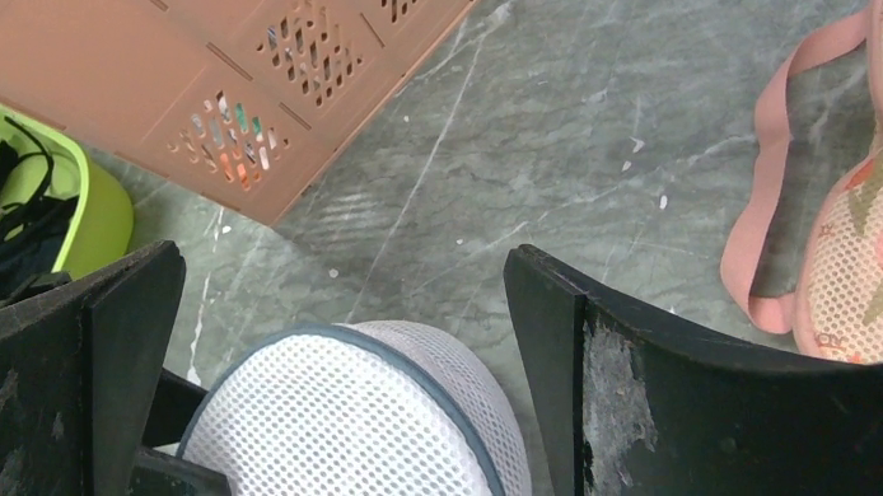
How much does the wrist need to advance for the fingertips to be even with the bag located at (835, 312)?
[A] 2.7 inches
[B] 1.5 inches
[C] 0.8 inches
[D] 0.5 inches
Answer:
B
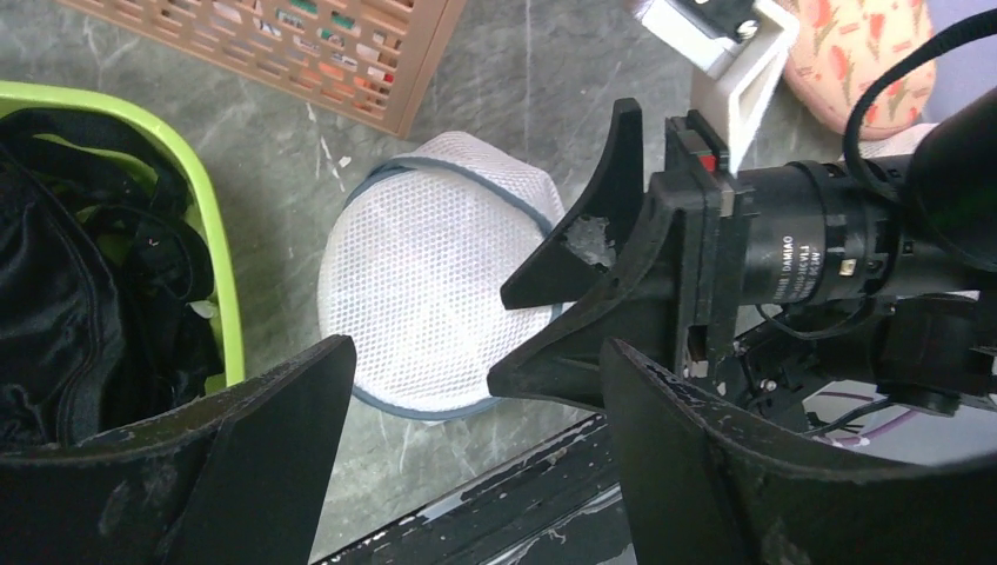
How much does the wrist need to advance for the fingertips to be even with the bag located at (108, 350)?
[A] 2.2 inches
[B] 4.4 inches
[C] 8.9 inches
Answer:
A
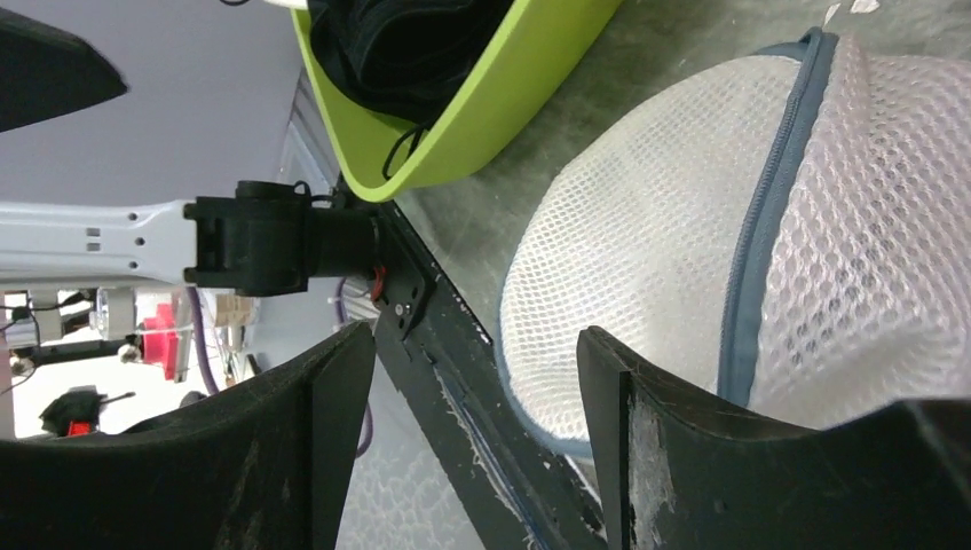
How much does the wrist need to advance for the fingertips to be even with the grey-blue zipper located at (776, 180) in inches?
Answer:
0.8 inches
